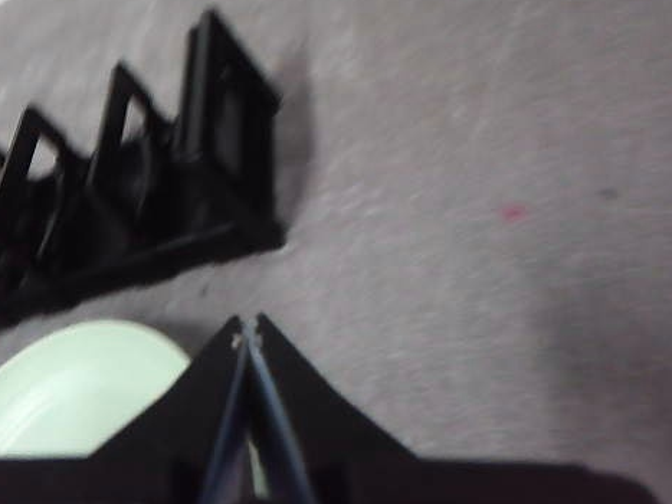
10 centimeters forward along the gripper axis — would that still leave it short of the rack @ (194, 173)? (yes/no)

Yes.

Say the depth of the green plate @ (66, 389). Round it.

That's 35 centimeters.

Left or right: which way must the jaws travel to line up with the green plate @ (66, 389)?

Looks like left.

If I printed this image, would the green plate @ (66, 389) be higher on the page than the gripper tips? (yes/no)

No.

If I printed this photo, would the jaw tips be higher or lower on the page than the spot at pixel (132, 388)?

The jaw tips are higher in the photo.

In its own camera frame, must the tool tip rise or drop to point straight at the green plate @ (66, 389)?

Nudge it down.

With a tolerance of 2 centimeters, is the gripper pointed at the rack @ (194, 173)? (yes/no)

No.

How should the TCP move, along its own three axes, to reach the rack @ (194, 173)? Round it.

Move 2 centimeters left, 2 centimeters down and 17 centimeters forward.

